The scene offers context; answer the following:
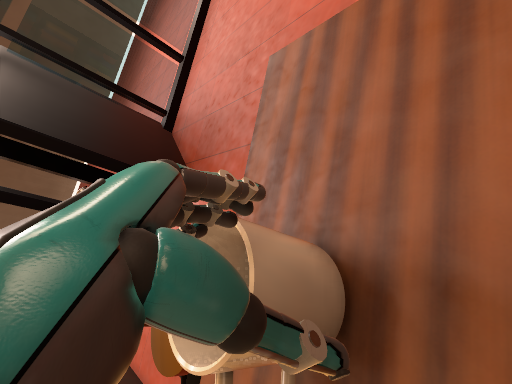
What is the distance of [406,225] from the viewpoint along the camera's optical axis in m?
0.194

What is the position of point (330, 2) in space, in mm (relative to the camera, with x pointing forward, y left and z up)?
(1105, -302, 768)

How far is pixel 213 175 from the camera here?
0.104m

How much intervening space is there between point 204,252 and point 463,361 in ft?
0.572

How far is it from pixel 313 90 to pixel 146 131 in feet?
5.405

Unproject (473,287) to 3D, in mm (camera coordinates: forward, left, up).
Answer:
(157, -125, -55)

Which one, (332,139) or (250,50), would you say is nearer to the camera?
(332,139)

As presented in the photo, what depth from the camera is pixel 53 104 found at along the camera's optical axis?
1.291m

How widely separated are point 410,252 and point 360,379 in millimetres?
93

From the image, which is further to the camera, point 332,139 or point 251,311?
point 332,139

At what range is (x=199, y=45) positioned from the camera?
7.290 feet

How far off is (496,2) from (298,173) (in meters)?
0.196

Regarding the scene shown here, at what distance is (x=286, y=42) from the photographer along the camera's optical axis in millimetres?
1258

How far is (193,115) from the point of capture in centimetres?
184.0

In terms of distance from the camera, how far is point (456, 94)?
0.644ft

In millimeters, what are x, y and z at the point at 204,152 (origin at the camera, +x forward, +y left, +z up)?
(1539, 291, 223)

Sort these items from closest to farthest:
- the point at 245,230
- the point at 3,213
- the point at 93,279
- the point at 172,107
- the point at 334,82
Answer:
the point at 93,279 → the point at 245,230 → the point at 334,82 → the point at 172,107 → the point at 3,213

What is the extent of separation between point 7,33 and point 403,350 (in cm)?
218.1

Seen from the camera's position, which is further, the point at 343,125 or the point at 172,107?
the point at 172,107

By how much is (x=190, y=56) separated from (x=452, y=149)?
93.55 inches

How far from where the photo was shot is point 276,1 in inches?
57.38

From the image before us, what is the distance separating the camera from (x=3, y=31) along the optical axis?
4.844ft

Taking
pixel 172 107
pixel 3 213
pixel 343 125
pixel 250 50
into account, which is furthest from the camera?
pixel 3 213
